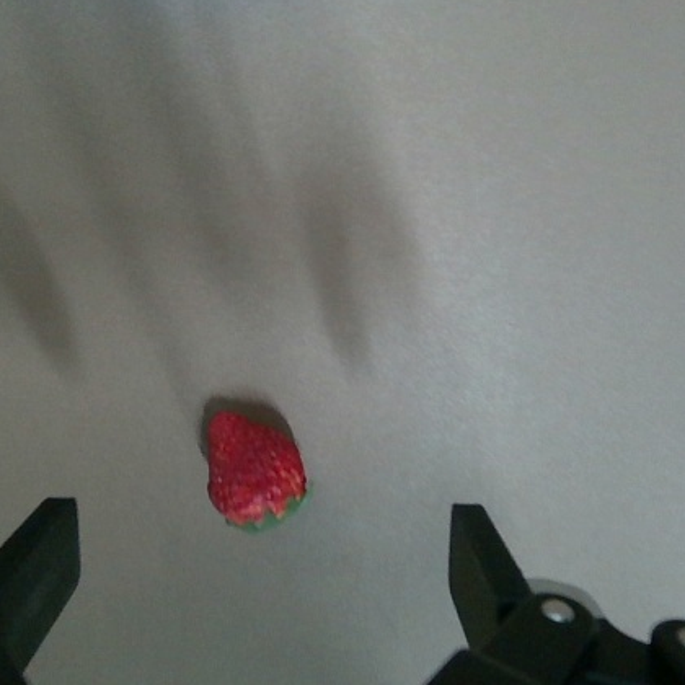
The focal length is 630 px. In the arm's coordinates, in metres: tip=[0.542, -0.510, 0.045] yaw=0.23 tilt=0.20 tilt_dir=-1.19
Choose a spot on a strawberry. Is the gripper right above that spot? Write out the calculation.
Strawberry: at (258, 481)
Where the gripper would land: (268, 475)
Offset right in the picture ≈ -0.003 m
Offset up in the picture ≈ -0.001 m
Picture right, in the arm's axes = (cos(yaw), sin(yaw)) = (cos(0.23), sin(0.23)) = (0.974, 0.228)
Picture up, in the arm's axes = (-sin(yaw), cos(yaw)) = (-0.228, 0.974)
Move = offset right · picture right + offset up · picture up = -0.003 · (0.974, 0.228) + (-0.001) · (-0.228, 0.974) = (-0.003, -0.002) m
Goal = tip + move = (0.542, -0.510) + (-0.003, -0.002) = (0.539, -0.512) m
Distance to move = √((-0.003)² + (-0.002)²) = 0.004 m
Lined up (within 0.02 m)? 0.004 < 0.02, so yes
